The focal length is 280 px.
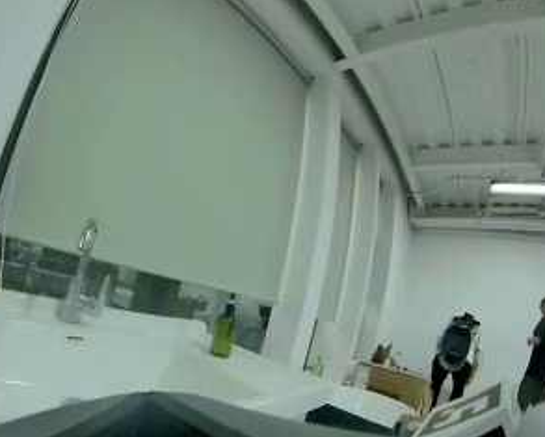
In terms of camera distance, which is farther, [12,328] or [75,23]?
[75,23]

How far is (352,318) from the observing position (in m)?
2.48

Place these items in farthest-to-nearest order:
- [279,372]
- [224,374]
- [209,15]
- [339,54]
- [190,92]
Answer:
1. [339,54]
2. [209,15]
3. [190,92]
4. [279,372]
5. [224,374]

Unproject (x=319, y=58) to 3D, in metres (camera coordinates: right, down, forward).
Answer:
(0.383, -1.099, 1.982)

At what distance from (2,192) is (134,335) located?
22.05 inches

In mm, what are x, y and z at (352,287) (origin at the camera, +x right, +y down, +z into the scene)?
(718, 579, 2570)

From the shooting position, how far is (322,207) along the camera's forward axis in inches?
71.45

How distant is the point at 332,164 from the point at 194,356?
1.58m

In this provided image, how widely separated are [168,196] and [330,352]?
208.3 centimetres

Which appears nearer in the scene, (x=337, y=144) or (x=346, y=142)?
(x=337, y=144)

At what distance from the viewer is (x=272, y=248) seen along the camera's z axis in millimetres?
1618

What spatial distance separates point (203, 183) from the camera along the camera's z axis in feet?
3.88

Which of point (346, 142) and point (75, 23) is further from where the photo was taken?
point (346, 142)

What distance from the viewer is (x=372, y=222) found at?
269.8 cm

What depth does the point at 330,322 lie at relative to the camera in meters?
2.51

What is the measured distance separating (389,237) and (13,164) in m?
3.46

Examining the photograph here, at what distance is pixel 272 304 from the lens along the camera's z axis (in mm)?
1678

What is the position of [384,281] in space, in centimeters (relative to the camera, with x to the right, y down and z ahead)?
(124.5, 65.2, 321.7)

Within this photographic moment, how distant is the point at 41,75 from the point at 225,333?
0.97 meters

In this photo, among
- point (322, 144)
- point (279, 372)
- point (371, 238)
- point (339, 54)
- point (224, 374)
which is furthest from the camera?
point (371, 238)

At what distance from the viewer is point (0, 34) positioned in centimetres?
40.8

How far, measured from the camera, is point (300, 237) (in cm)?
179.6

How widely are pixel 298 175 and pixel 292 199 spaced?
180mm
